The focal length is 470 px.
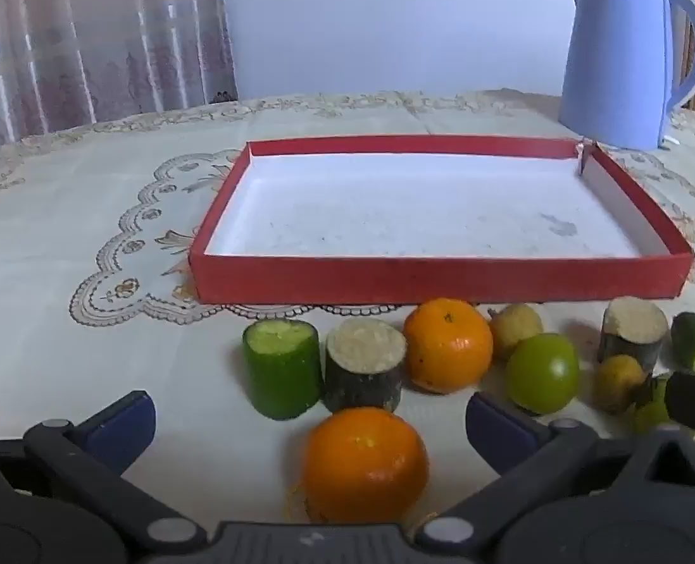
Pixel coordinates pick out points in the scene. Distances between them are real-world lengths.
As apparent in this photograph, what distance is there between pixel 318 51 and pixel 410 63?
0.259 metres

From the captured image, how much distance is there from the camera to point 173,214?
369 mm

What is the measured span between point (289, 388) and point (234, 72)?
1339 millimetres

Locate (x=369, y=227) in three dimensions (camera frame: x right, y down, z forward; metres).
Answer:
(0.016, -0.039, 0.335)

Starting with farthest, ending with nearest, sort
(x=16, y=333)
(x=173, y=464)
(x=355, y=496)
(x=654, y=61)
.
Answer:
(x=654, y=61) > (x=16, y=333) > (x=173, y=464) > (x=355, y=496)

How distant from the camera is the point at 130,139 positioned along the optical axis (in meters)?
0.548

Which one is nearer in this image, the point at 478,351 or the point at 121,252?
the point at 478,351

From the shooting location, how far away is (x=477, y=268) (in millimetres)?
246

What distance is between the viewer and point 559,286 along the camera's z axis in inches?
10.01

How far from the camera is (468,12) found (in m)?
1.017

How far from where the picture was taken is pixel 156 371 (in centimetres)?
22.5

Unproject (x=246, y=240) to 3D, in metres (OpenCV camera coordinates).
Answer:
(-0.070, -0.029, 0.325)

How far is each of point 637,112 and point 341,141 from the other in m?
0.395

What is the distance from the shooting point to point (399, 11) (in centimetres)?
106.9

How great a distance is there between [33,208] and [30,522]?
1.480ft

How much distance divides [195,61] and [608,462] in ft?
4.662

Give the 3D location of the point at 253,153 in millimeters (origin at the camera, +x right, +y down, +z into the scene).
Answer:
(-82, -114, 402)

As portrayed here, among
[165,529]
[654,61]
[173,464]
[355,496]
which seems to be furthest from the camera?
[654,61]

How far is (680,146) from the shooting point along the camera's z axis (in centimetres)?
53.3

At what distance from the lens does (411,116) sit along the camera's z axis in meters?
0.573

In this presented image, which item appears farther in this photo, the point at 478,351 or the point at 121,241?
the point at 121,241

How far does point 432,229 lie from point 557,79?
0.980 m

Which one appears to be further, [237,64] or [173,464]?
[237,64]
